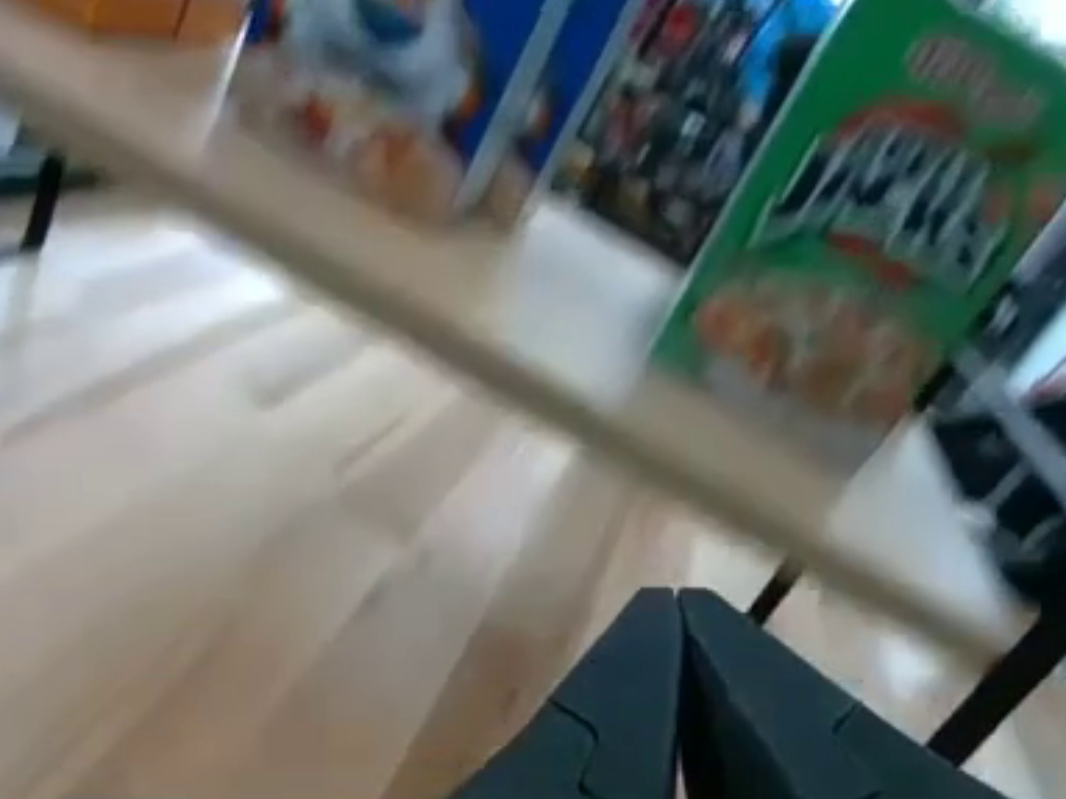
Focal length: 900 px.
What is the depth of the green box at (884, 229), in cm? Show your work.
Physical size ≈ 7.5 cm
Endpoints: (760, 147), (987, 298)
Size in the image = √((987 - 760)² + (298 - 147)²) = 273 px
Depth = focal length × physical size / size in the image = 900 × 7.5 / 273 = 24.7 cm
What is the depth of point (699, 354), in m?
0.269
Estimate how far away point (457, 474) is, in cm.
47.6
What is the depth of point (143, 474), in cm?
35.2
